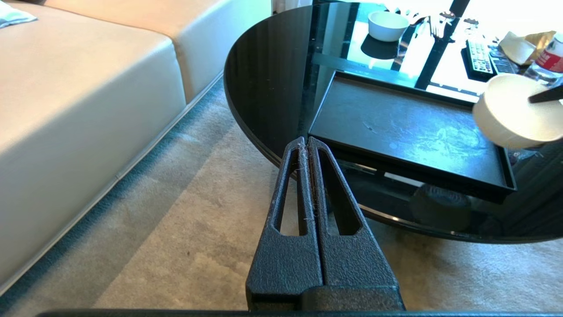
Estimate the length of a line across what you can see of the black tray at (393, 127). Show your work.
Actual span ~ 35.7 cm
Endpoints: (321, 107), (508, 159)
Span in the image = sqrt((508 - 321)**2 + (159 - 107)**2) = 194 px
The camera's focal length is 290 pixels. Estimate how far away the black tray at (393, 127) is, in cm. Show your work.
Depth = focal length * actual span / span in the image = 290 * 35.7 / 194 = 53.4 cm
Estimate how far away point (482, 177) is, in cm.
49.0
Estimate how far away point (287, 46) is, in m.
0.79
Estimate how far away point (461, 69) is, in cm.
75.9
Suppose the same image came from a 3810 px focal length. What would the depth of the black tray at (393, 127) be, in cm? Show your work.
Depth = focal length * actual span / span in the image = 3810 * 35.7 / 194 = 701.1 cm
